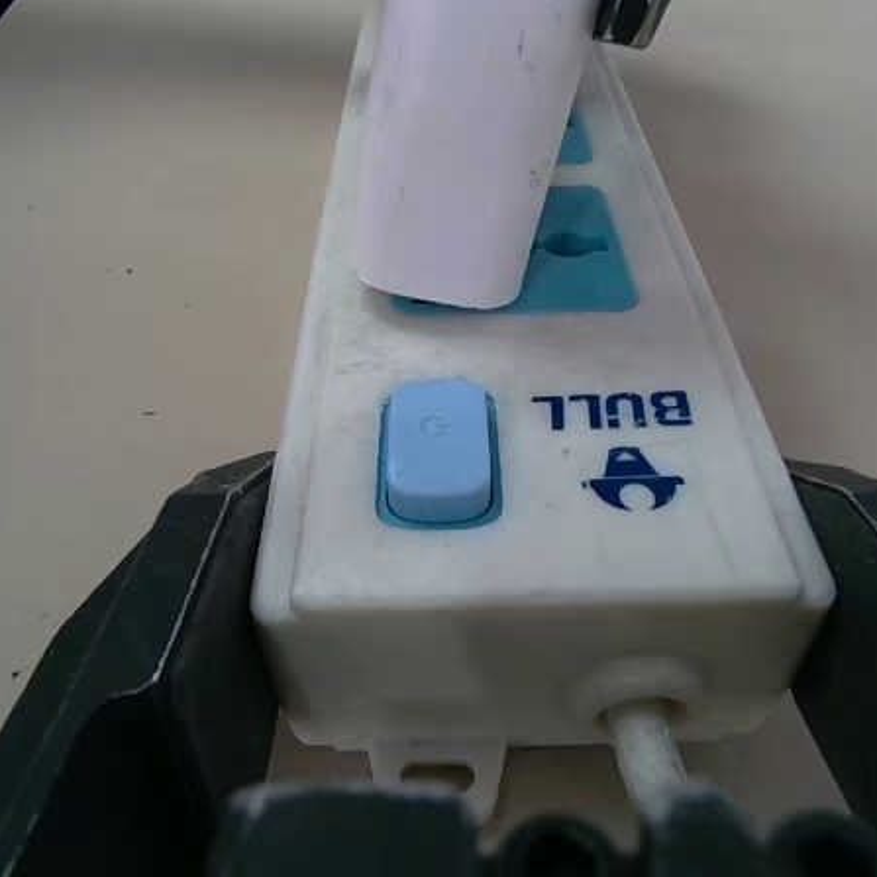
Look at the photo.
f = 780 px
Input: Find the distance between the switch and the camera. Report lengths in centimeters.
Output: Roughly 7.8 centimetres.
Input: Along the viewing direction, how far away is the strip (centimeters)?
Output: Looks like 8.0 centimetres.
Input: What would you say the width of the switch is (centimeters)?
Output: It's about 1.2 centimetres across.
